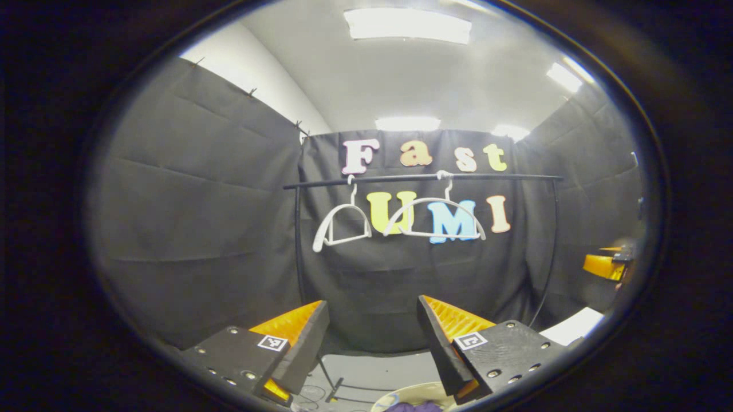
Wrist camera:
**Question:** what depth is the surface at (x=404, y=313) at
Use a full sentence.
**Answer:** From the viewpoint of this photo, the surface at (x=404, y=313) is 1007 millimeters away.

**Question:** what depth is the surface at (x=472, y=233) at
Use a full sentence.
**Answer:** From the viewpoint of this photo, the surface at (x=472, y=233) is 1117 millimeters away.

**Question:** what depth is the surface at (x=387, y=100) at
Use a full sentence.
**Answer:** From the viewpoint of this photo, the surface at (x=387, y=100) is 2188 millimeters away.

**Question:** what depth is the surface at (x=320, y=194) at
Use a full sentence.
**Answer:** From the viewpoint of this photo, the surface at (x=320, y=194) is 1258 millimeters away.

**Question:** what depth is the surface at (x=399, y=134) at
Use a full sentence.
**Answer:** From the viewpoint of this photo, the surface at (x=399, y=134) is 1337 millimeters away.

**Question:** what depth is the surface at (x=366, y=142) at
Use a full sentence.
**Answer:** From the viewpoint of this photo, the surface at (x=366, y=142) is 1329 millimeters away.

